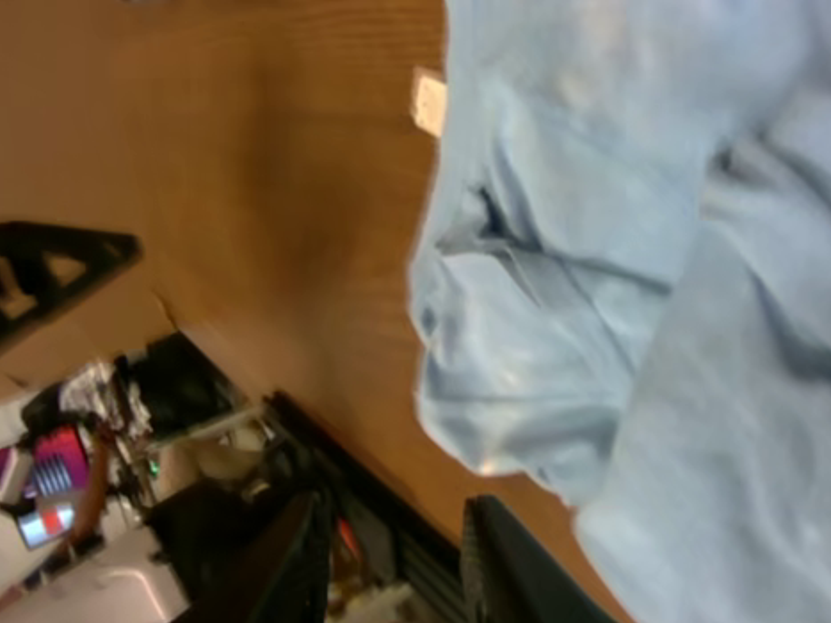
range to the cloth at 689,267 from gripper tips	14.6cm
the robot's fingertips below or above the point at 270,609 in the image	above
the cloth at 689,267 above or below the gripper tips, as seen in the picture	above
